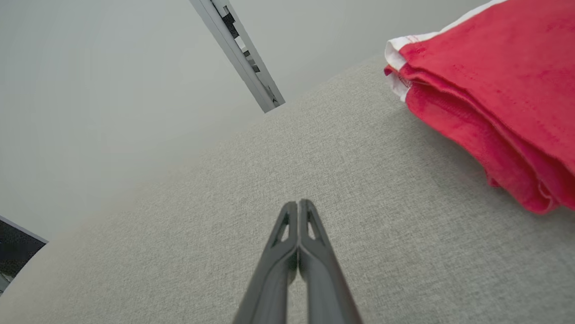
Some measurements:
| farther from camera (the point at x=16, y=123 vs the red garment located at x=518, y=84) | the point at x=16, y=123 |
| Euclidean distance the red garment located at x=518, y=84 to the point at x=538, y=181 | 2 inches |
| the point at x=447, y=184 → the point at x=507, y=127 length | 2 inches |
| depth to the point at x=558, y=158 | 4 inches |
